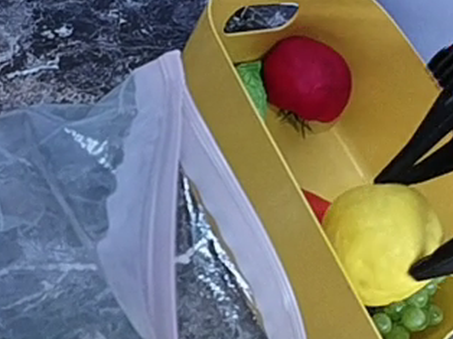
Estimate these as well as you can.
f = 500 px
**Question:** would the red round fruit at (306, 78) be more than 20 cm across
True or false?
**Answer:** False

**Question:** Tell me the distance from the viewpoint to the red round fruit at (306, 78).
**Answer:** 15.8 in

